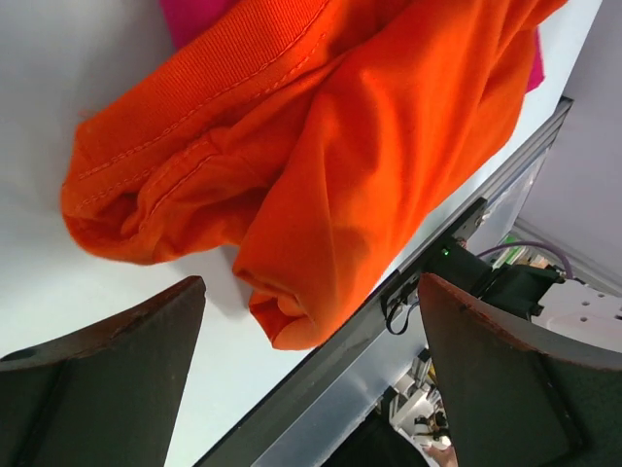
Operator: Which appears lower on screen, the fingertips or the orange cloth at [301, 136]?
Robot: the fingertips
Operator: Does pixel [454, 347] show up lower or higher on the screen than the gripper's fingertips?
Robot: lower
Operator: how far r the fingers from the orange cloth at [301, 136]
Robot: roughly 2.2 in
